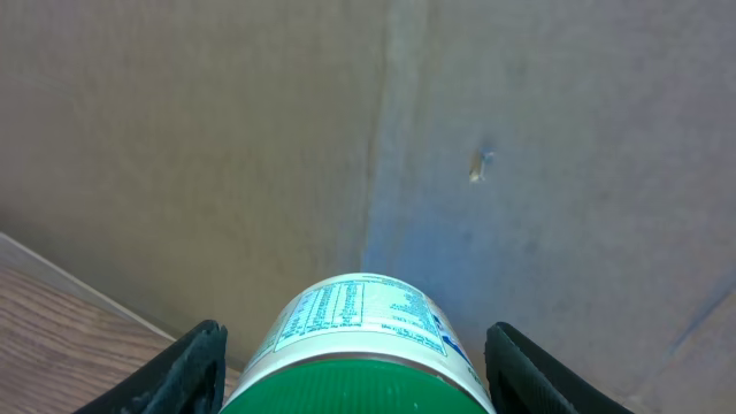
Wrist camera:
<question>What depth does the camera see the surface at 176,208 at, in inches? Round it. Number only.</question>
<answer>10</answer>
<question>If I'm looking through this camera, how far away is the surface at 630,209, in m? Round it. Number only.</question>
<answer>0.14</answer>
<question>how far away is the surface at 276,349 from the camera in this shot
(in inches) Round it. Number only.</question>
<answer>3</answer>
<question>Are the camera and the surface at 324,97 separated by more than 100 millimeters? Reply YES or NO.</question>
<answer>YES.</answer>
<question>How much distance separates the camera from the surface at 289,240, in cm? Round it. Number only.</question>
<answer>22</answer>
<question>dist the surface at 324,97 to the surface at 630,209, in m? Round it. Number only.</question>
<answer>0.13</answer>
